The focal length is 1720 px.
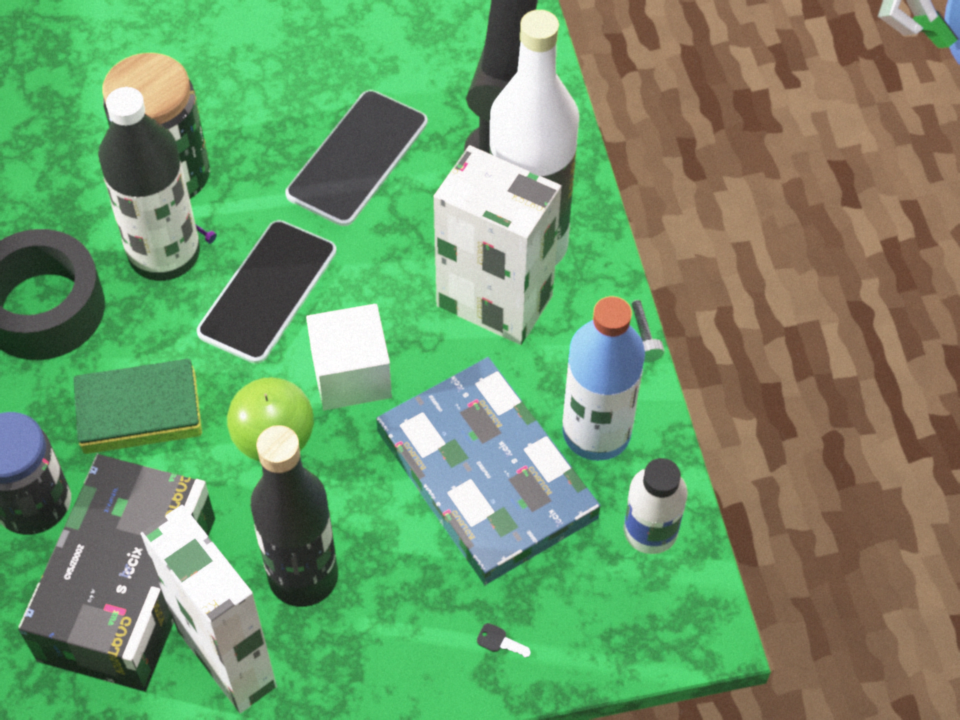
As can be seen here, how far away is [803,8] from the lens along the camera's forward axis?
299.4 cm

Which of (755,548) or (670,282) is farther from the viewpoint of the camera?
(670,282)

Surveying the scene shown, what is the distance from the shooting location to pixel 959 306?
267.3 cm

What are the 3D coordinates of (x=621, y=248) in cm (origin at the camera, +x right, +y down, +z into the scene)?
(13.5, -10.6, 163.8)

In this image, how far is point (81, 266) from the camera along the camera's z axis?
1.56 metres

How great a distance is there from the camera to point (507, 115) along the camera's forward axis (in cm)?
145.7

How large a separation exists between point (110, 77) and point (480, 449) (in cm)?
48.0

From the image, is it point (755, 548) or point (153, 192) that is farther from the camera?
point (755, 548)

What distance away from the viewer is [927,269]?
270.9 centimetres

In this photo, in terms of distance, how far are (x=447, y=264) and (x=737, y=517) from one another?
1075 mm

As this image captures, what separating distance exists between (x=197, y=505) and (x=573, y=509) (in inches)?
12.42

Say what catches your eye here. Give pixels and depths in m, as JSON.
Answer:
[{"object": "phone", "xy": [266, 291], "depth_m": 1.600}, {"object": "box", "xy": [487, 470], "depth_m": 1.483}]

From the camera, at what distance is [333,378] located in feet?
4.92

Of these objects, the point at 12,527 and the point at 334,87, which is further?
the point at 334,87

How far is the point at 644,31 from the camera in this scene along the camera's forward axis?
2964 mm

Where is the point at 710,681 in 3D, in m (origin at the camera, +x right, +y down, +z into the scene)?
(0.189, 0.264, 1.413)

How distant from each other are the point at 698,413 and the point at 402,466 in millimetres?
1131

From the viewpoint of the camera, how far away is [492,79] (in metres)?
1.54
